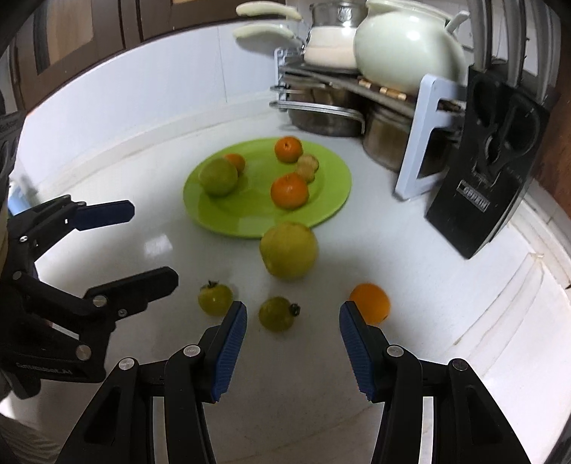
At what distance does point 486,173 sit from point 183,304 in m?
0.33

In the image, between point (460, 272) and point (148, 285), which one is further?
point (460, 272)

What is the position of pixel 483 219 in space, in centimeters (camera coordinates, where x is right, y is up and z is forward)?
(21.0, 1.7, 18.0)

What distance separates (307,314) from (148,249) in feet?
0.66

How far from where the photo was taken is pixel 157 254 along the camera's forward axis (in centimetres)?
24.1

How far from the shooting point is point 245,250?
24.0cm

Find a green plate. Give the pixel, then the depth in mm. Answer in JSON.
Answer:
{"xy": [327, 207], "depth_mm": 254}

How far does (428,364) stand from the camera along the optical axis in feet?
0.21

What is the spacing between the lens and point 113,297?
8.8 cm

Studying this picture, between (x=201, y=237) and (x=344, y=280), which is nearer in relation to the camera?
(x=344, y=280)

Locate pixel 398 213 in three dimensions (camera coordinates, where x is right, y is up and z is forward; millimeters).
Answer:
(142, 24, 270)

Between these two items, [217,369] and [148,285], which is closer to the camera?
[217,369]

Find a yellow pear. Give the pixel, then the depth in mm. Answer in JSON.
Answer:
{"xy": [288, 249], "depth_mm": 185}

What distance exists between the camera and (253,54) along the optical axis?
1.374ft

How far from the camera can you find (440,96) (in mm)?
170

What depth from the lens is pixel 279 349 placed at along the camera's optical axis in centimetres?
16.9

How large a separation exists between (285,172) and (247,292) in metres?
0.19

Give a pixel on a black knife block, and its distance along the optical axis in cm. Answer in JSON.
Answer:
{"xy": [485, 172], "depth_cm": 16.4}

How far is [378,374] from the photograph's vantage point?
0.06 meters

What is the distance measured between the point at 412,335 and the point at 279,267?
0.436 ft

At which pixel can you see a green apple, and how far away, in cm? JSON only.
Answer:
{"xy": [218, 175], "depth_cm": 26.9}
